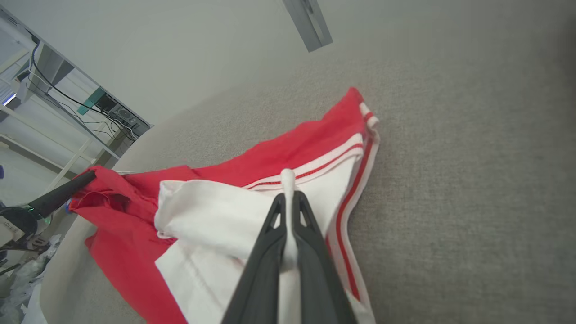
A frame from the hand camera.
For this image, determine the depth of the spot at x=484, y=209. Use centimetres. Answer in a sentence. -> From the viewpoint of this photo, the spot at x=484, y=209 is 10.4 cm away.
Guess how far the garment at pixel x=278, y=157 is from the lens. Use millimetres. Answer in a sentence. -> The garment at pixel x=278, y=157 sits 173 mm from the camera.
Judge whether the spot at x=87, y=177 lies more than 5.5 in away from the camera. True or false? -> True
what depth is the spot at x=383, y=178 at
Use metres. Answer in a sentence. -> Looking through the camera, the spot at x=383, y=178 is about 0.139 m away.
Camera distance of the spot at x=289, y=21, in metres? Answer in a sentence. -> From where the picture was taken, the spot at x=289, y=21 is about 0.562 m away.
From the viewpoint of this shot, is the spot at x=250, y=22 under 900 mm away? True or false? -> True
